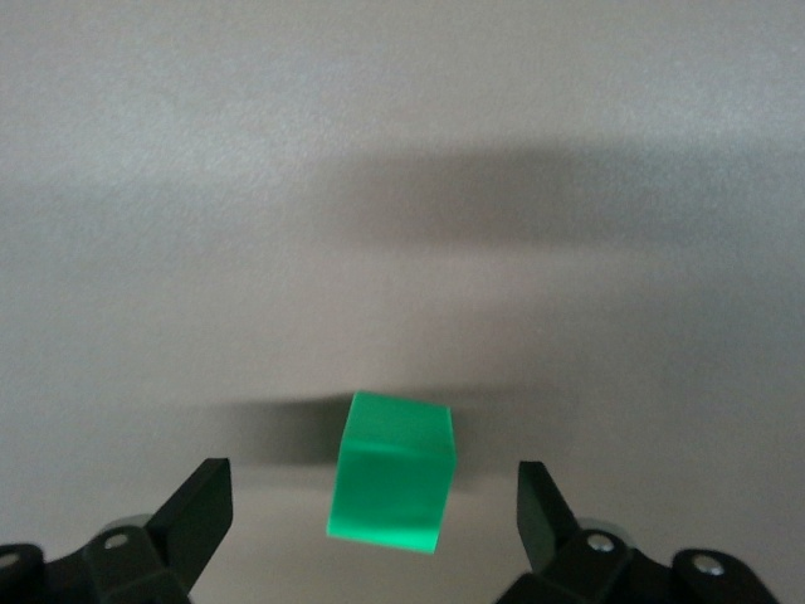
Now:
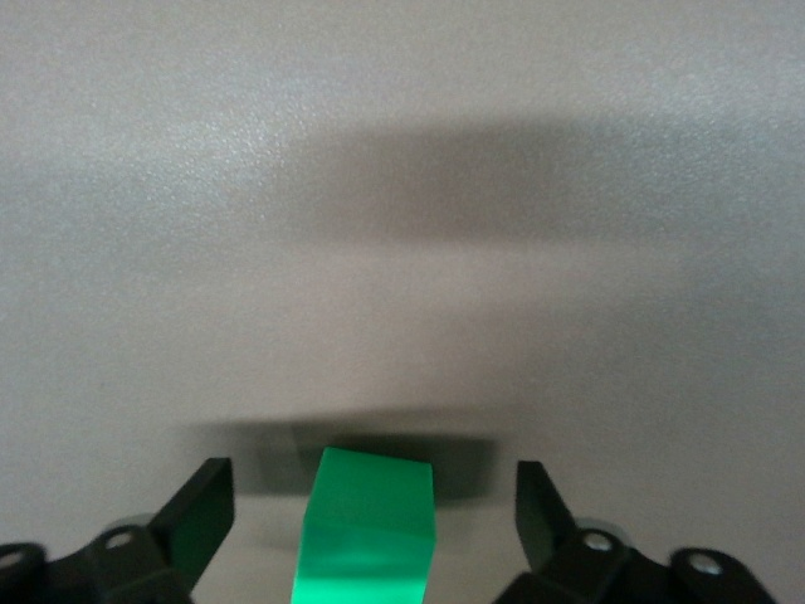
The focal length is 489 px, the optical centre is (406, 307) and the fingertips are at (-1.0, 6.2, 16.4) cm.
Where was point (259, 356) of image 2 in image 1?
[282, 342]
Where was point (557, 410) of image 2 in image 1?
[565, 391]
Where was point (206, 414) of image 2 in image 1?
[230, 395]
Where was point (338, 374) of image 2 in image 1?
[360, 357]
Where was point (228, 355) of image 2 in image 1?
[251, 342]
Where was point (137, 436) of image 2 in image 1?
[159, 419]
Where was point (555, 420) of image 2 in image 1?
[562, 400]
